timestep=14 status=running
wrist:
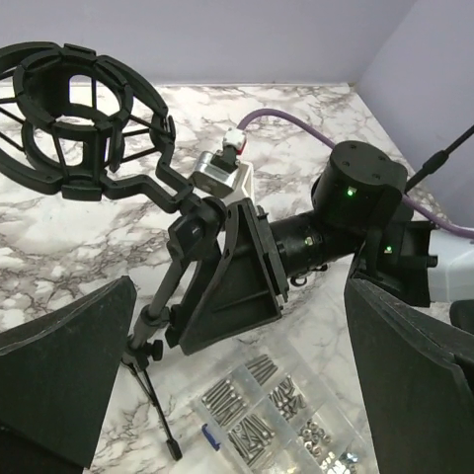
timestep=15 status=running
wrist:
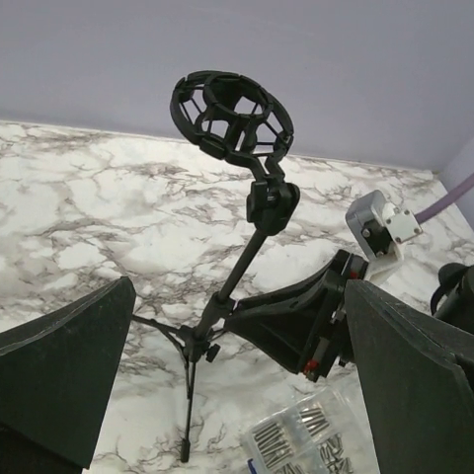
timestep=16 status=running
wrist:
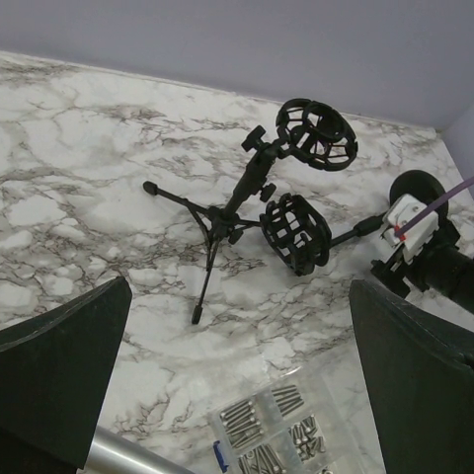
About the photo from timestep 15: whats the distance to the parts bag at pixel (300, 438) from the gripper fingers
Around 38.6cm to the parts bag at pixel (300, 438).
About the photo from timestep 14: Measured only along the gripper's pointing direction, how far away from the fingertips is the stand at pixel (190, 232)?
Around 4.1cm to go.
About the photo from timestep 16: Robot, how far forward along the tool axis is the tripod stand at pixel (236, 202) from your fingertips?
22.7cm.
